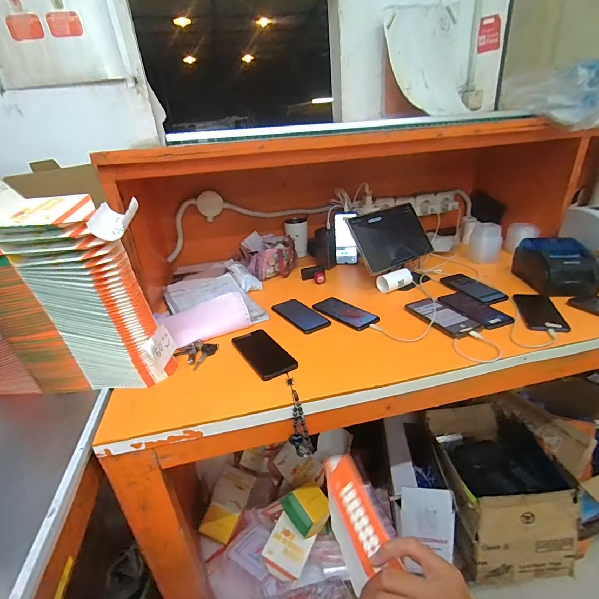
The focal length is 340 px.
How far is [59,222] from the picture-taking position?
48.0 centimetres

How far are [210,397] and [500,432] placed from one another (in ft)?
3.23

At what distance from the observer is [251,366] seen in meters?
0.67

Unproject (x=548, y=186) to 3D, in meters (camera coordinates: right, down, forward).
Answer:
(0.784, -0.357, 1.081)

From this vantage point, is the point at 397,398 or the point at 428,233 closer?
the point at 397,398

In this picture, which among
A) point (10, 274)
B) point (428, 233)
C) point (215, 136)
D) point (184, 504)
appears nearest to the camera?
point (10, 274)

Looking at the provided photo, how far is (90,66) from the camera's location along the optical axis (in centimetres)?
93.2

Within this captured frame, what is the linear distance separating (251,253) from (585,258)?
883 mm

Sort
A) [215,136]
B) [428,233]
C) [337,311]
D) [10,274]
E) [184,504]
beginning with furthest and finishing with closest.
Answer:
[428,233], [184,504], [337,311], [215,136], [10,274]

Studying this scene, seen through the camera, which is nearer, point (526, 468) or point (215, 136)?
point (215, 136)

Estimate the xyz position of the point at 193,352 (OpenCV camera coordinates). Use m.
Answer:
(-0.222, 0.111, 0.721)

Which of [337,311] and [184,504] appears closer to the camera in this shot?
[337,311]

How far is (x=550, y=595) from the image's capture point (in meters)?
1.09

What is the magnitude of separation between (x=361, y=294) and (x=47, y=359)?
727 millimetres

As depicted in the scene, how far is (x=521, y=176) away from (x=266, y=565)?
4.551 feet

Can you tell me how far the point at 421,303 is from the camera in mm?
844

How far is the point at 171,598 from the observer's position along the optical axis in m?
0.68

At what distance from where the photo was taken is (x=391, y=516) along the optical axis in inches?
42.39

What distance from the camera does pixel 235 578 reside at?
0.91m

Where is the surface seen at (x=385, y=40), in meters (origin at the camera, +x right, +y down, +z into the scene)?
(0.263, -0.796, 1.053)

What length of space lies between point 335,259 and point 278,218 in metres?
0.26

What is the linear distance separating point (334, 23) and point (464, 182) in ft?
2.43

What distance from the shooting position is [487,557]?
86.2 centimetres
